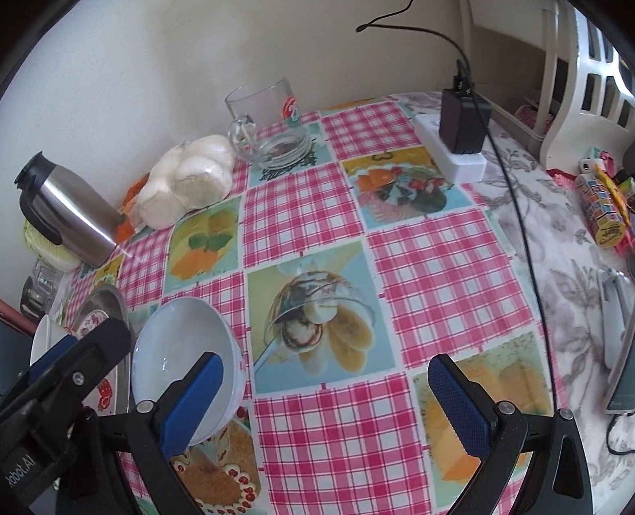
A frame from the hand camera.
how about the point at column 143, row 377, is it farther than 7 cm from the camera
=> yes
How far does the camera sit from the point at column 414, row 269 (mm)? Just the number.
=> 196
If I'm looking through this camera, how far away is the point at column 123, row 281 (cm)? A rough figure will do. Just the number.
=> 30
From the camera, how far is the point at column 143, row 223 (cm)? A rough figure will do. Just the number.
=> 33
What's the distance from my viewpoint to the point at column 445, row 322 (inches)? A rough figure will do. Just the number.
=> 7
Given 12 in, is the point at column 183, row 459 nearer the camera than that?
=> yes
